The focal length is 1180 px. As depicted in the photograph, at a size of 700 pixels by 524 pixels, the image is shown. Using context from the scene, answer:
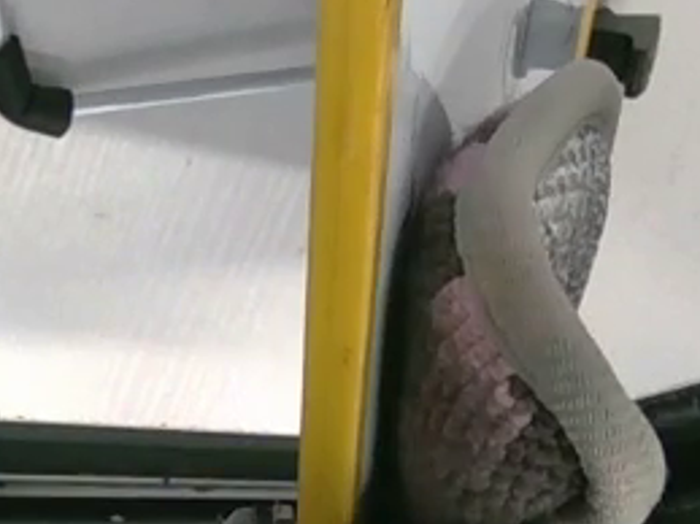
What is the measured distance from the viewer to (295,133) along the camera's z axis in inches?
11.95

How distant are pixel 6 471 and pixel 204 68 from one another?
127 mm

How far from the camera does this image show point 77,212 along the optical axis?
0.938 ft

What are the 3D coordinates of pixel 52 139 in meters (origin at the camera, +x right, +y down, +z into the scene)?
(-0.068, -0.028, 0.273)

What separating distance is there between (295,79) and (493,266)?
0.20 metres

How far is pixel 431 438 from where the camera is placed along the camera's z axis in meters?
0.11

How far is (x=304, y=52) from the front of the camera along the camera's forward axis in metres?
0.29

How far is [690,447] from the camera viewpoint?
0.12 m

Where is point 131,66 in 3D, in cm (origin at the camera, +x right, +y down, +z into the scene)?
(-5.0, -4.4, 27.2)

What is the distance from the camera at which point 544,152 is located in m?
0.11

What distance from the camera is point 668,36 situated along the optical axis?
1.127ft

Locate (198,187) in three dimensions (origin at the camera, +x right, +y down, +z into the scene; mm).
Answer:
(-38, -18, 298)

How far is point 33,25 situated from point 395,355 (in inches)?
6.70

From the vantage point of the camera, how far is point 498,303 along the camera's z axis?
104 mm

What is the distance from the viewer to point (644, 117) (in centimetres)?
35.7
